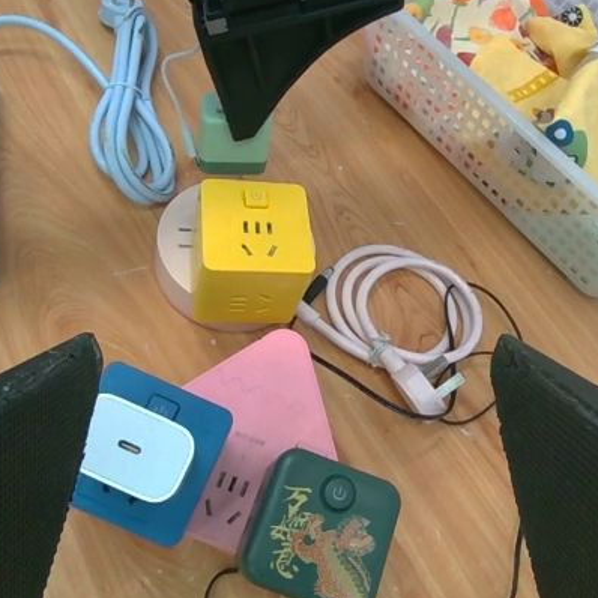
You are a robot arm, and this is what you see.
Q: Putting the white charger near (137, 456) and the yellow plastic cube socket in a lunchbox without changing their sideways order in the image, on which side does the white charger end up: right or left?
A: left
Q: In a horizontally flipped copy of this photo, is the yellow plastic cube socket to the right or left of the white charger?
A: left
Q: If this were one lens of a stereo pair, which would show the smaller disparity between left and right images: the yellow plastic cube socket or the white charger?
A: the yellow plastic cube socket
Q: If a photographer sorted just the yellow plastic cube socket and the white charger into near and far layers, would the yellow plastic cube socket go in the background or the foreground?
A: the background
